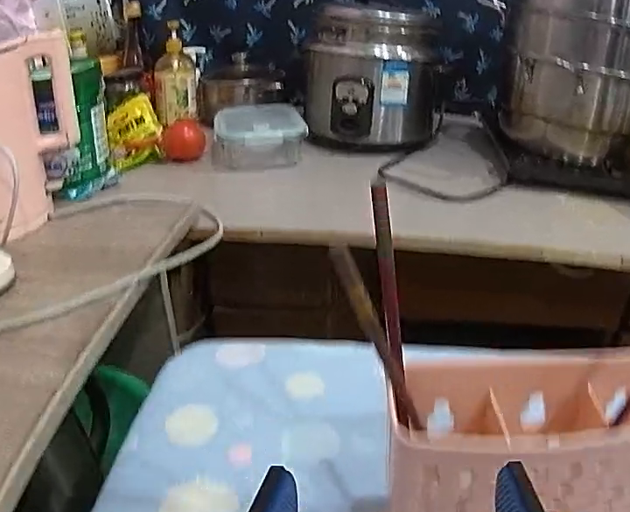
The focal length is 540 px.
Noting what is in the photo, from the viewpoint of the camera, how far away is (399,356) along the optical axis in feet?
0.900

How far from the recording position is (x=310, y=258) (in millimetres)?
827

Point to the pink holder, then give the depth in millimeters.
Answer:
(599,488), 244 millimeters

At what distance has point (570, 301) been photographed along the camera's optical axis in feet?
2.616

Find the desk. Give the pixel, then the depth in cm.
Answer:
[235, 433], 42.9 cm

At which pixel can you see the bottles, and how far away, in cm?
[174, 68], 100.6 cm

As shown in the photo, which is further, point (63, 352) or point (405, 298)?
point (405, 298)

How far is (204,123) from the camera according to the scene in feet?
3.600

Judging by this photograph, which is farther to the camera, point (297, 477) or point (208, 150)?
point (208, 150)

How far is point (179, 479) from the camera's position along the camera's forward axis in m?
0.386

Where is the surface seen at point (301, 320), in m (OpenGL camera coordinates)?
(-0.023, -0.106, -0.889)

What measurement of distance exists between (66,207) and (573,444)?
674mm

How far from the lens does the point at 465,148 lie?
1.007 m

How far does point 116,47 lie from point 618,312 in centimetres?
117.2

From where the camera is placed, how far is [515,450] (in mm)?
225

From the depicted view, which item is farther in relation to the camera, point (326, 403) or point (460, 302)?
point (460, 302)

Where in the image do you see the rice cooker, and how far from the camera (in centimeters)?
[371,86], 87.1 centimeters

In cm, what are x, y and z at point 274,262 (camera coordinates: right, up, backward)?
(-6.3, -0.9, -83.9)

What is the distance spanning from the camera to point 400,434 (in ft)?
0.782

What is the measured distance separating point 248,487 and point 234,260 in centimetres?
49.8
